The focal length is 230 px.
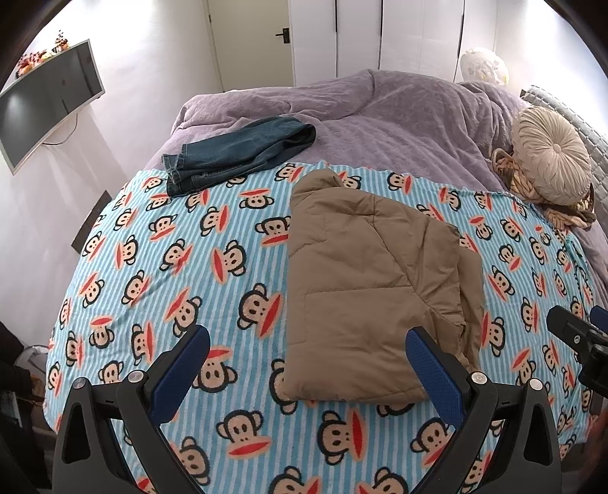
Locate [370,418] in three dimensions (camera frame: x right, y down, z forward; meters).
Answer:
(0.091, 0.225, 0.265)

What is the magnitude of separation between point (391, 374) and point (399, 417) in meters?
0.123

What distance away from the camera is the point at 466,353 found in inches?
9.75

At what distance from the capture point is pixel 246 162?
58.5 cm

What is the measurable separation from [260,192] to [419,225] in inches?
14.13

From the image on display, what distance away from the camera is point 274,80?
1.907 meters

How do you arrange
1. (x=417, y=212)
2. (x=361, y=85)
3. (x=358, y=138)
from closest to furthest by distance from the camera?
1. (x=417, y=212)
2. (x=358, y=138)
3. (x=361, y=85)

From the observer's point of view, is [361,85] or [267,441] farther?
[361,85]

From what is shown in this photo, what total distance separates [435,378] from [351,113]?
0.964m

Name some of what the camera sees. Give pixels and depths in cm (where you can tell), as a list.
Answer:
- tan padded jacket (365, 289): 26.3 cm
- monitor (42, 106)
- purple bedspread (380, 125): 73.8 cm
- blue striped monkey-print blanket (160, 274): 39.7 cm

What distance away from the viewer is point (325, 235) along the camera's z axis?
307 millimetres

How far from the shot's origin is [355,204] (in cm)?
33.2

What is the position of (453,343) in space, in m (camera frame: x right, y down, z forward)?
(0.183, 0.105, 0.234)

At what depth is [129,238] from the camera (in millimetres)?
439

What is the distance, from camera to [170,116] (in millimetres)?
1461

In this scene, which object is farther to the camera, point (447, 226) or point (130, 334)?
point (130, 334)

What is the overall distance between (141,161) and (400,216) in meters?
1.782

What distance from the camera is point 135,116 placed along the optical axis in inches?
43.03
